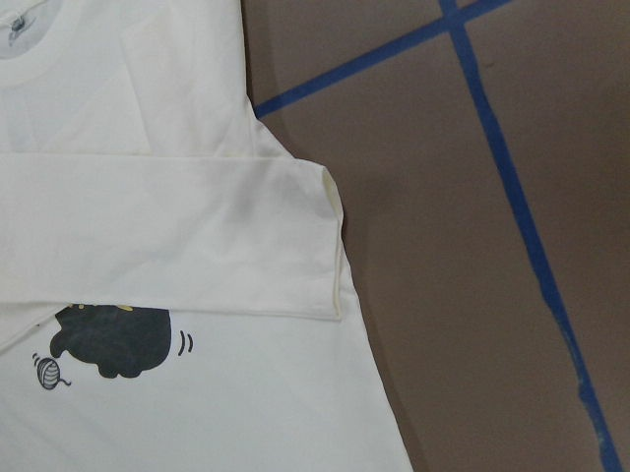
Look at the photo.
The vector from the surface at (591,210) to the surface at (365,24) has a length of 19.3 centimetres.
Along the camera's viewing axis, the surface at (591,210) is 27.8 centimetres out.
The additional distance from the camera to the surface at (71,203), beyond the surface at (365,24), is 9.7 centimetres.
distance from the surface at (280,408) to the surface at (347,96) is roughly 24.2 centimetres
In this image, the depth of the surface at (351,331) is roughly 33.3 centimetres.
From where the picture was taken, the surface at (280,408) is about 35.5 centimetres away.
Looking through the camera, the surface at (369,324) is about 32.9 centimetres away.
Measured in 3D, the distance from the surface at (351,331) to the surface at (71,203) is 28.2 centimetres.
